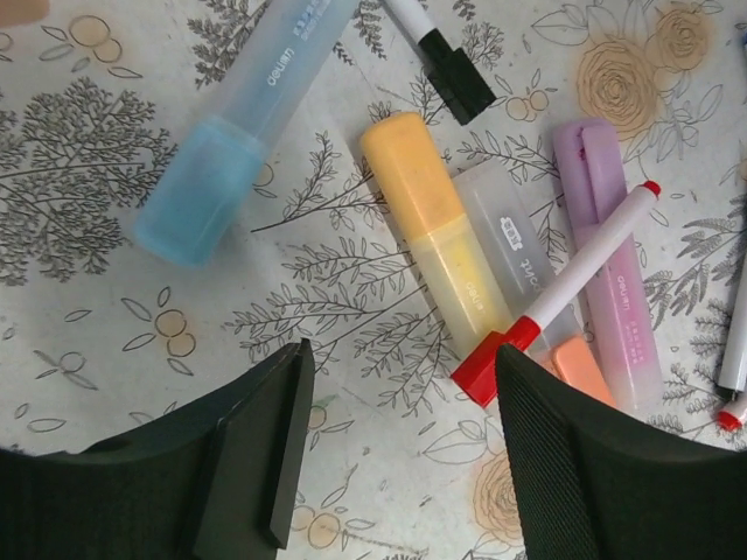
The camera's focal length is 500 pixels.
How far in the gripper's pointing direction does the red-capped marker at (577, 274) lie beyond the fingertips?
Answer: 3.5 centimeters
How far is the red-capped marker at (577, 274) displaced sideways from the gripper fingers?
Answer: right: 6.2 centimeters
